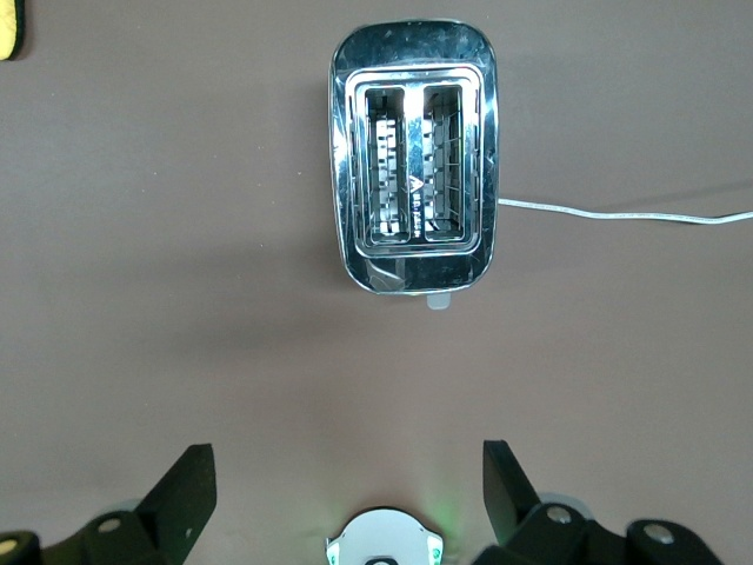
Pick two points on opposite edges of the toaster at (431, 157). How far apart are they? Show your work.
Physical size ≈ 15.4 cm
Endpoints: (330, 157), (498, 157)
Apparent size = 498 − 330 = 168 px
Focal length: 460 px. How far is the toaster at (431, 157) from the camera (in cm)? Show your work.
Distance from the camera = focal length × physical size ÷ apparent size = 460 × 15.4 ÷ 168 = 42.2 cm
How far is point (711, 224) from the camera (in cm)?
60.4
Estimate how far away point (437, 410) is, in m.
0.679
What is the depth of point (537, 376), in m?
0.663
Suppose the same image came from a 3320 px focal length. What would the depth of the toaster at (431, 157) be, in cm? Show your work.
Distance from the camera = focal length × physical size ÷ apparent size = 3320 × 15.4 ÷ 168 = 304.3 cm
